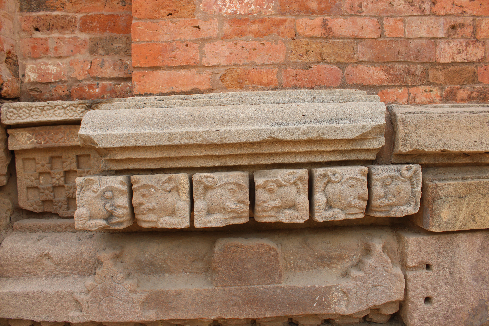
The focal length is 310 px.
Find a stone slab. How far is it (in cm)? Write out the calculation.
Position in the image: (43, 137)
Edges: (8, 140), (77, 134)
Apparent size = √((77 - 8)² + (140 - 134)²) = 69 px
True size ≈ 21.2 cm
Depth = focal length · true size / apparent size = 310 · 21.2 / 69 = 95.2 cm
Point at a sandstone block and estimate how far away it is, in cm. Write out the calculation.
Position in the image: (246, 262)
Edges: (211, 262), (282, 263)
Apparent size = √((282 - 211)² + (263 - 262)²) = 71 px
True size ≈ 19.4 cm
Depth = focal length · true size / apparent size = 310 · 19.4 / 71 = 84.7 cm
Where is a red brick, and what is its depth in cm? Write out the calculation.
Position in the image: (173, 30)
Edges: (132, 31), (216, 28)
Apparent size = √((216 - 132)² + (31 - 28)²) = 84 px
True size ≈ 25.5 cm
Depth = focal length · true size / apparent size = 310 · 25.5 / 84 = 94.1 cm
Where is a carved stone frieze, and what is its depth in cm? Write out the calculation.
Position in the image: (53, 177)
Edges: (19, 195), (97, 155)
Apparent size = √((97 - 19)² + (195 - 155)²) = 88 px
True size ≈ 27.6 cm
Depth = focal length · true size / apparent size = 310 · 27.6 / 88 = 97.2 cm
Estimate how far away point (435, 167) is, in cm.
86.2
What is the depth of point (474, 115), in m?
0.799
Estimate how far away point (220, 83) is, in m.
0.969
